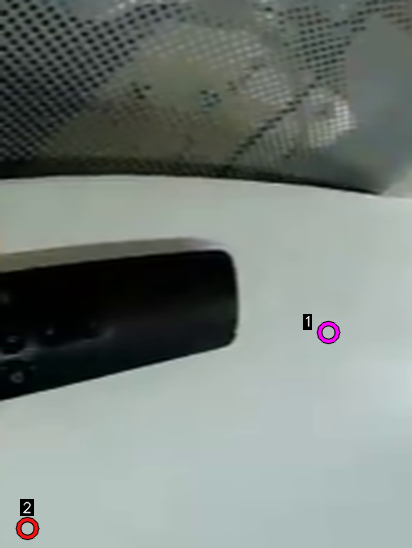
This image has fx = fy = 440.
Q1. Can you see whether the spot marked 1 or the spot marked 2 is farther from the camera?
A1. the spot marked 1

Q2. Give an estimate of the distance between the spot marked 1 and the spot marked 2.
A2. 16.8 cm

